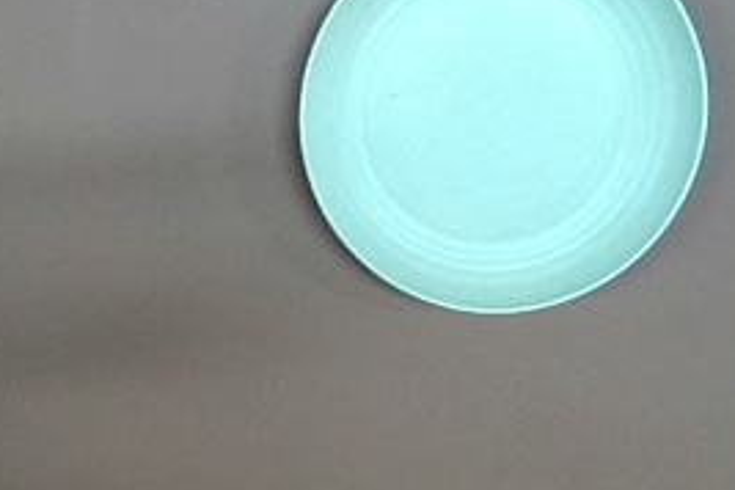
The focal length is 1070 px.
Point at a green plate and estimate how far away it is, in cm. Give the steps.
Position in the image: (505, 92)
Edge pixels: (301, 111), (706, 111)
Span in the image = 706 - 301 = 405 px
Real span: about 22.3 cm
Depth = focal length * real span / span in the image = 1070 * 22.3 / 405 = 58.9 cm
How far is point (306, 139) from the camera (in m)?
0.60
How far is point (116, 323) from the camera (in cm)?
64.1
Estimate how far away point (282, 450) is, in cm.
65.0
